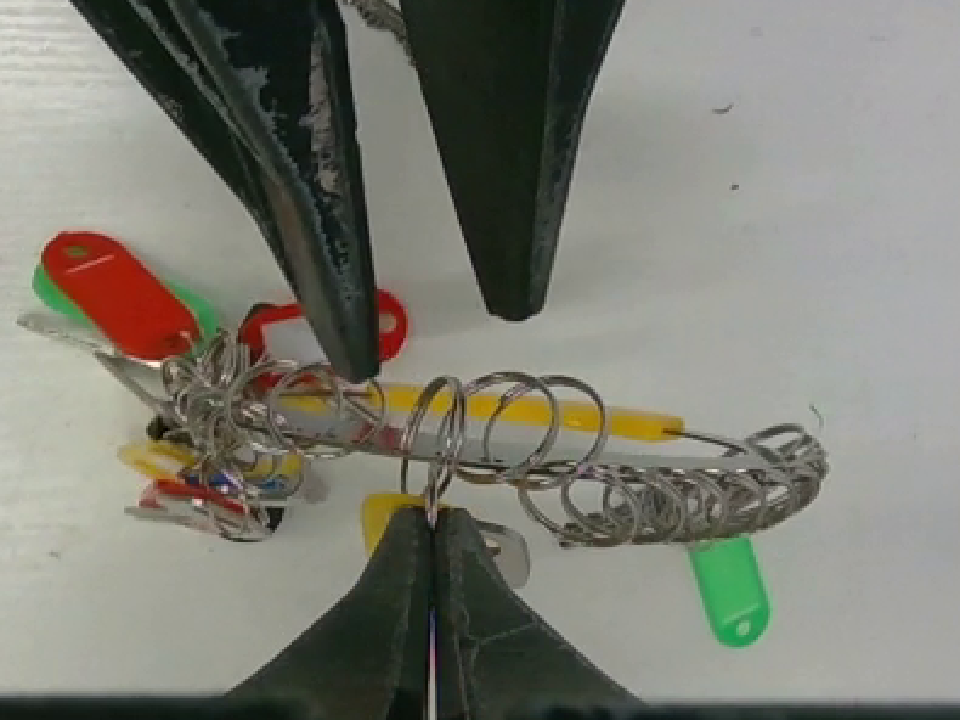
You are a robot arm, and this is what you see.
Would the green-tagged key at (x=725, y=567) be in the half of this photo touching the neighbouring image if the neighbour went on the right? yes
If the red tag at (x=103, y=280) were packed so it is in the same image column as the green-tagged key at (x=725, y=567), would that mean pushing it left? no
